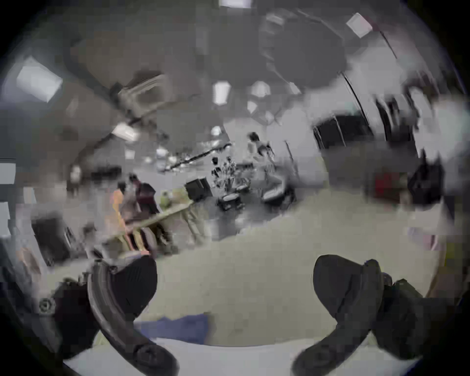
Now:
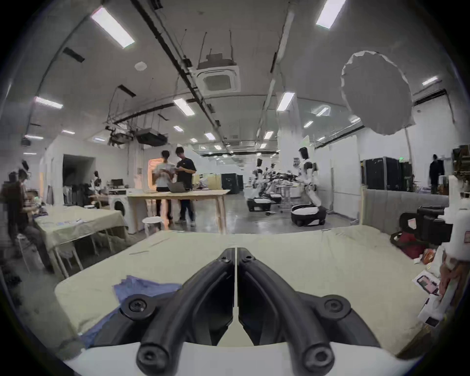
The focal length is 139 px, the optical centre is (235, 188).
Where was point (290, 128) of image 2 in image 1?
[233, 117]
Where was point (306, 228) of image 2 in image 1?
[281, 210]
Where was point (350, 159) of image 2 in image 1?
[301, 128]
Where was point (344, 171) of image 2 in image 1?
[298, 142]
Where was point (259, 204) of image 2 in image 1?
[229, 202]
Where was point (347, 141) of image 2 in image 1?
[293, 111]
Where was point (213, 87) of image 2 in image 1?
[147, 103]
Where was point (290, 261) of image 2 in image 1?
[269, 254]
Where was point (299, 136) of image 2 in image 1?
[244, 122]
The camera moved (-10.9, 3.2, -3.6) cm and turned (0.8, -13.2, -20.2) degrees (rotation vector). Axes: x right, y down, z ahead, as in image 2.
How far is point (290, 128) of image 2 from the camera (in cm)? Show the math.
Match in image 1: (233, 117)
Lens distortion: too large to triangulate
Estimated depth ~ 563.7 cm
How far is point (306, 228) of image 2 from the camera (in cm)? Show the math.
Match in image 1: (281, 210)
Lens distortion: too large to triangulate
Estimated depth ~ 228.3 cm
